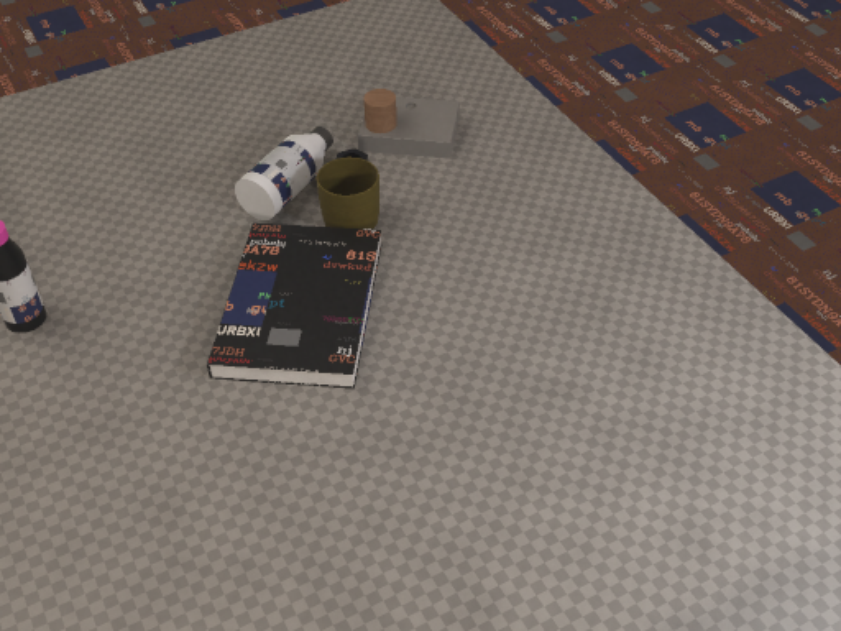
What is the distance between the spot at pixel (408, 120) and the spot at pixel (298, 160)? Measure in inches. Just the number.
7
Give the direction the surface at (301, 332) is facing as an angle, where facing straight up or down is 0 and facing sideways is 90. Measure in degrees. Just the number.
0
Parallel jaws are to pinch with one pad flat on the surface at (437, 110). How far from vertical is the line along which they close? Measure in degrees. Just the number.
0
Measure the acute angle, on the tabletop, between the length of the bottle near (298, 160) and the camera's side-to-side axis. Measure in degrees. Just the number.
59
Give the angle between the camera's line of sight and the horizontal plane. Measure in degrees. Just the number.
46
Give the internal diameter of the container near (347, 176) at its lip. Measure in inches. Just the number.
3
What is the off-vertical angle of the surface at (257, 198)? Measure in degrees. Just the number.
0
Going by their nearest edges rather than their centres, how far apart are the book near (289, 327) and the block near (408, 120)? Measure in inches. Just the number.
7
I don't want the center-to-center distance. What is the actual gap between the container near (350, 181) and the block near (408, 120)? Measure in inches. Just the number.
4
